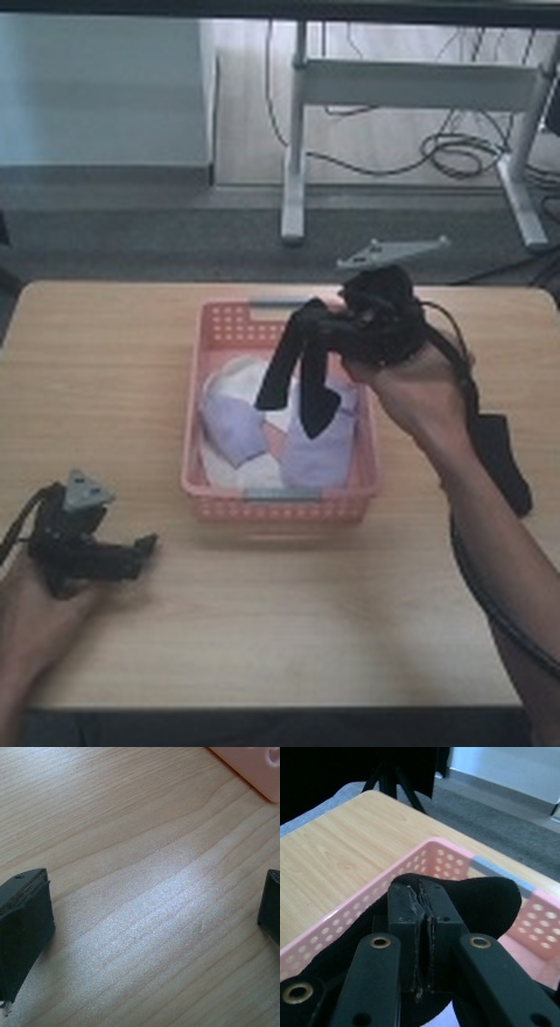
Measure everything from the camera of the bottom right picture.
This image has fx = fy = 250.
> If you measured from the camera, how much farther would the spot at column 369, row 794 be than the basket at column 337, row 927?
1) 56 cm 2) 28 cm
2
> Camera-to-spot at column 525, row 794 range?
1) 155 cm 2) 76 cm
1
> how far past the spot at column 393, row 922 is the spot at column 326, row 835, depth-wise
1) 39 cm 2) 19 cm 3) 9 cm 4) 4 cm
1
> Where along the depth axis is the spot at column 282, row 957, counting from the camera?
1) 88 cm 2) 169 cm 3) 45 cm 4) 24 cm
4
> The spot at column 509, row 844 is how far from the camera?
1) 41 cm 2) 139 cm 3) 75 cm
2
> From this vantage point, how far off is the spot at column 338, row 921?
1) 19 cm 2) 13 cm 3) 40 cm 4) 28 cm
4
